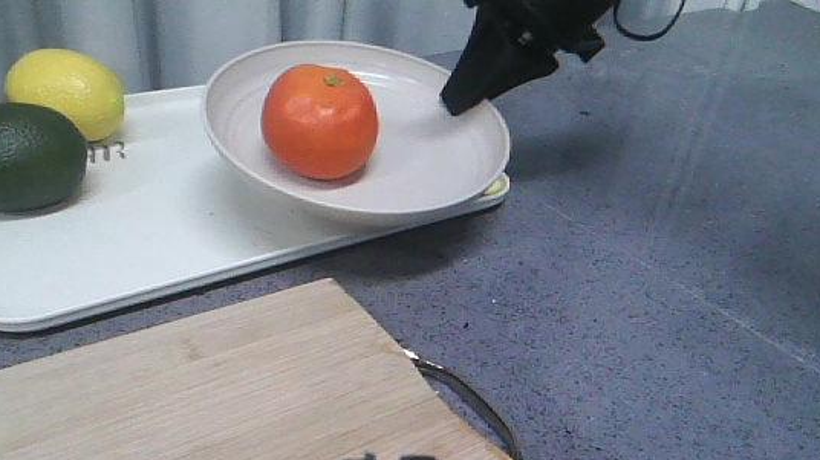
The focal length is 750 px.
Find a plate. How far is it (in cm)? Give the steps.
Pixel: (435, 159)
Edges: (202, 106), (506, 157)
Apparent size = √((506 - 202)² + (157 - 106)²) = 308 px
Actual size ≈ 19.5 cm
Distance from the camera = focal length × actual size / apparent size = 750 × 19.5 / 308 = 47.5 cm
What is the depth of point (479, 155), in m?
0.509
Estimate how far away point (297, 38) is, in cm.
73.9
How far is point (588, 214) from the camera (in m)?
0.567
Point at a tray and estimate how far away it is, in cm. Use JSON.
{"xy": [162, 222], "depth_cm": 49.4}
